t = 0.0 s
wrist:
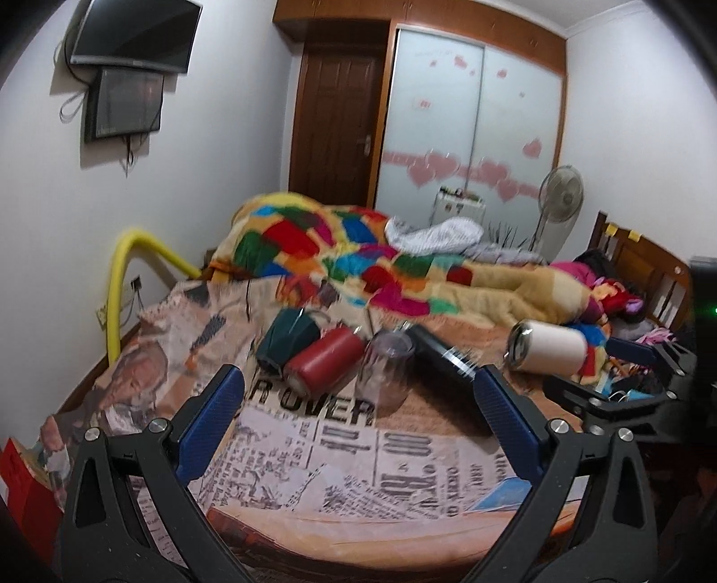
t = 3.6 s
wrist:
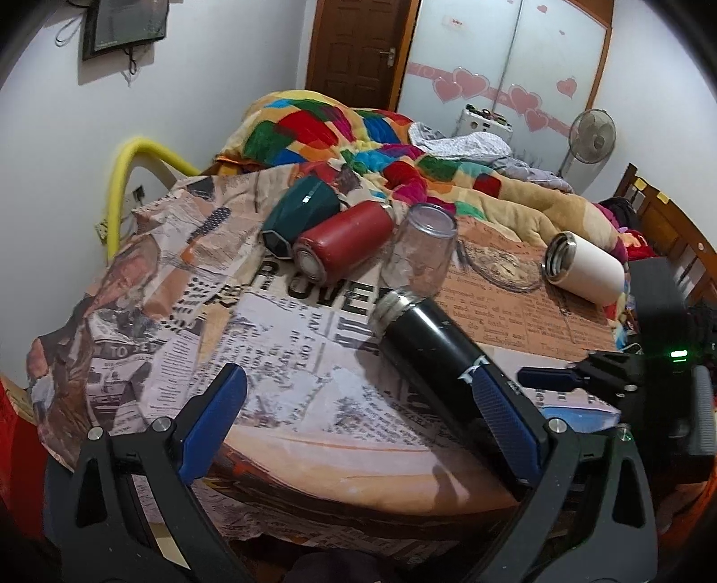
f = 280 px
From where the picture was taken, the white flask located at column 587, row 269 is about 28.7cm away.
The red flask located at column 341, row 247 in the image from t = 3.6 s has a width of 6.1cm.
